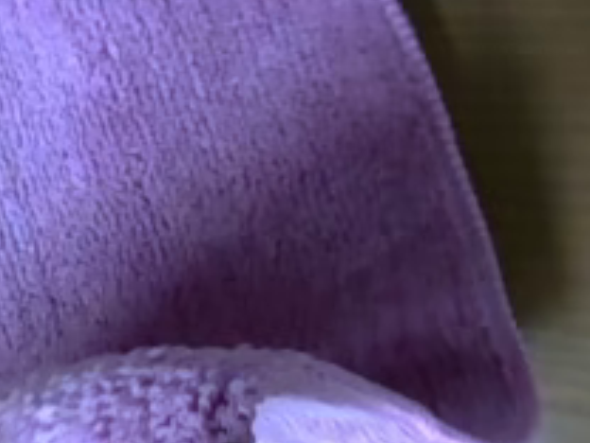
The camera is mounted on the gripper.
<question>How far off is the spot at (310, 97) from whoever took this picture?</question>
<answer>Around 205 millimeters</answer>
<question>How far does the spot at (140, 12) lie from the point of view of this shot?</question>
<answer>Around 209 millimeters</answer>
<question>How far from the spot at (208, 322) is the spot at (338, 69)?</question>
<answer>Around 65 millimeters</answer>
